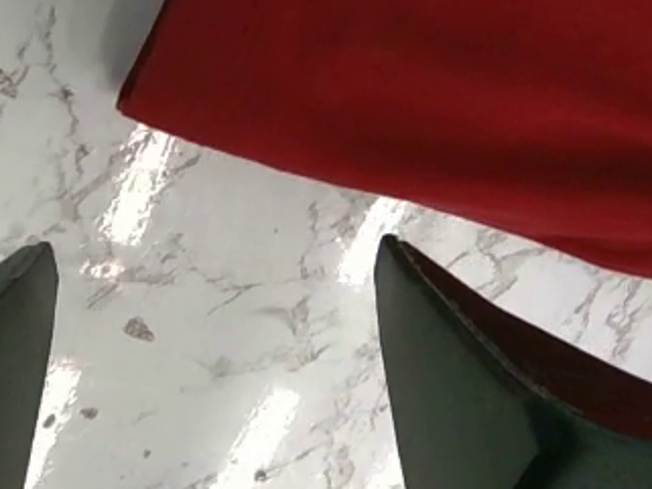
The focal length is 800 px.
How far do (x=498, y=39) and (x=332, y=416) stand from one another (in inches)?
5.36

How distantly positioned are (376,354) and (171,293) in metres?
0.08

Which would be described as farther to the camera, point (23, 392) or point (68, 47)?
point (68, 47)

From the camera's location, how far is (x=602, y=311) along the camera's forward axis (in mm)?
292

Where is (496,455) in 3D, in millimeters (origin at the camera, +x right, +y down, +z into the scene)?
(18, 22, 89)

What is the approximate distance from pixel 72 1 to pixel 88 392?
0.389ft

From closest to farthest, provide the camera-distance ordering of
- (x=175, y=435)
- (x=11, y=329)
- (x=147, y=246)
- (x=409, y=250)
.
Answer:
(x=11, y=329), (x=409, y=250), (x=147, y=246), (x=175, y=435)

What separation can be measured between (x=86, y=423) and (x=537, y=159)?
0.504 feet

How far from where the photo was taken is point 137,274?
0.21 m

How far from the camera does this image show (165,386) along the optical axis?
0.794 feet

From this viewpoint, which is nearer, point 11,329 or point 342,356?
point 11,329

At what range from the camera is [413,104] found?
211mm

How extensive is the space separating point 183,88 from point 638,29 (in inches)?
4.86

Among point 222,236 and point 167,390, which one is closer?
point 222,236

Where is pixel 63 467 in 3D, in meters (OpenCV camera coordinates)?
(-0.082, 0.070, 0.247)

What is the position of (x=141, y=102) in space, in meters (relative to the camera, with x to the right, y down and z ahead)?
(-0.044, -0.034, 0.185)

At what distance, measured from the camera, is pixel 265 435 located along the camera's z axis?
26.9 centimetres

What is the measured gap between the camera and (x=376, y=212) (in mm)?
233

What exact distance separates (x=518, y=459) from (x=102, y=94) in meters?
0.14

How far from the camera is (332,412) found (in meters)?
0.27

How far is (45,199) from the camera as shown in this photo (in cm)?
19.3

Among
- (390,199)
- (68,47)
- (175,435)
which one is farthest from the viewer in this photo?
(175,435)

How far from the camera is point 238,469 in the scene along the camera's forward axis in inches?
10.81
